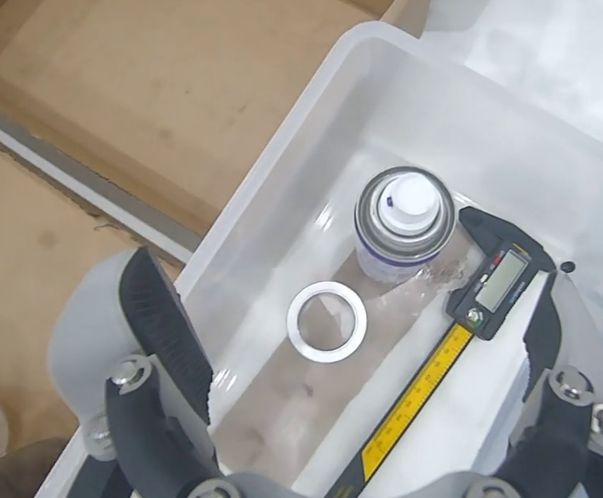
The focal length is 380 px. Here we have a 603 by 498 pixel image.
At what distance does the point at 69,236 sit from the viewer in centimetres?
28.3

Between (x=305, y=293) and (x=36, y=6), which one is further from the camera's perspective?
(x=36, y=6)

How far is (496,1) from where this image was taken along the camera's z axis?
27.5 cm

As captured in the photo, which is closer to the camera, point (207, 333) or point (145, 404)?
point (145, 404)

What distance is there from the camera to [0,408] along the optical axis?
0.864 feet

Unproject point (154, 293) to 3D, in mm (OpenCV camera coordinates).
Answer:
(-43, 13, 117)

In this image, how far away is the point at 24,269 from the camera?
11.14 inches

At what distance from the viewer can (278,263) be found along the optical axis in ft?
0.84

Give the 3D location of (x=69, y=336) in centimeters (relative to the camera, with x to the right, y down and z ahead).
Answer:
(-5.7, 2.2, 10.1)

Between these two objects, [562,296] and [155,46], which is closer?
[562,296]

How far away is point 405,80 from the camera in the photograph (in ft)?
0.63

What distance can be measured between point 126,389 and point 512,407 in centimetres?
22.8

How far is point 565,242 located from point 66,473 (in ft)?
0.97

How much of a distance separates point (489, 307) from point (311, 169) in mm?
135

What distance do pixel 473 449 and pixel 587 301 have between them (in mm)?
116

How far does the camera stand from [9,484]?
20.1 centimetres

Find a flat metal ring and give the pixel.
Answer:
(327, 320)

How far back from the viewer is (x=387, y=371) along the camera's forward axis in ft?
0.78
